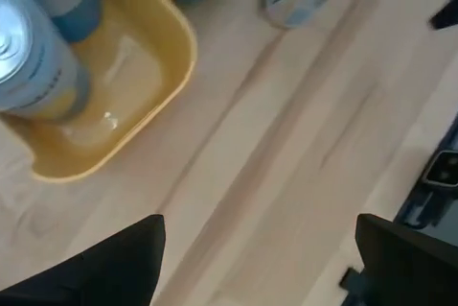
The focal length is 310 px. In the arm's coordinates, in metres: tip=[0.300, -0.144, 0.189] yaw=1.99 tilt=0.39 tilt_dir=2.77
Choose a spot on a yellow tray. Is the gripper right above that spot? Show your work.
Yellow tray: at (138, 52)
Going straight down, the gripper lands at: (186, 180)
Error right in the image ≈ -0.041 m
Error up in the image ≈ 0.115 m
Image right, in the arm's axes = (cos(yaw), sin(yaw)) = (cos(1.99), sin(1.99)) = (-0.407, 0.913)
Image up, in the arm's axes = (-sin(yaw), cos(yaw)) = (-0.913, -0.407)
Move = error right * image right + error up * image up = -0.041 * (-0.407, 0.913) + 0.115 * (-0.913, -0.407) = (-0.088, -0.084) m
New position = tip + move = (0.300, -0.144) + (-0.088, -0.084) = (0.212, -0.228) m
Distance to move = sqrt((-0.088)^2 + (-0.084)^2) = 0.122 m
Lined up (within 0.02 m)? 0.122 >= 0.02, so no
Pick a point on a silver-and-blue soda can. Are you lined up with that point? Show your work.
Silver-and-blue soda can: at (74, 14)
Going straight down, the gripper lands at: (186, 180)
Error right in the image ≈ -0.084 m
Error up in the image ≈ 0.124 m
Image right, in the arm's axes = (cos(yaw), sin(yaw)) = (cos(1.99), sin(1.99)) = (-0.407, 0.913)
Image up, in the arm's axes = (-sin(yaw), cos(yaw)) = (-0.913, -0.407)
Move = error right * image right + error up * image up = -0.084 * (-0.407, 0.913) + 0.124 * (-0.913, -0.407) = (-0.079, -0.127) m
New position = tip + move = (0.300, -0.144) + (-0.079, -0.127) = (0.221, -0.271) m
Distance to move = sqrt((-0.079)^2 + (-0.127)^2) = 0.150 m
Lined up (within 0.02 m)? 0.150 >= 0.02, so no
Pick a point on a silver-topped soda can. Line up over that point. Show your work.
Silver-topped soda can: at (0, 60)
Going straight down, the gripper lands at: (186, 180)
Error right in the image ≈ -0.104 m
Error up in the image ≈ 0.071 m
Image right, in the arm's axes = (cos(yaw), sin(yaw)) = (cos(1.99), sin(1.99)) = (-0.407, 0.913)
Image up, in the arm's axes = (-sin(yaw), cos(yaw)) = (-0.913, -0.407)
Move = error right * image right + error up * image up = -0.104 * (-0.407, 0.913) + 0.071 * (-0.913, -0.407) = (-0.022, -0.124) m
New position = tip + move = (0.300, -0.144) + (-0.022, -0.124) = (0.278, -0.268) m
Distance to move = sqrt((-0.022)^2 + (-0.124)^2) = 0.126 m
Lined up before the move (within 0.02 m)? 0.126 >= 0.02, so no
